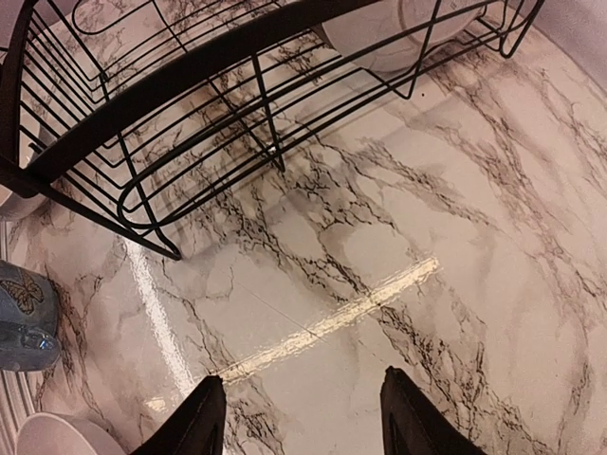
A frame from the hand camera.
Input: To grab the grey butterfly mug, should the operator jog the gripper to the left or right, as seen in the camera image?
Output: Left.
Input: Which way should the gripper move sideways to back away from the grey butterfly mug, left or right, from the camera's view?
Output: Right.
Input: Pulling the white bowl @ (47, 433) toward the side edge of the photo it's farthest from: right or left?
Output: Right.
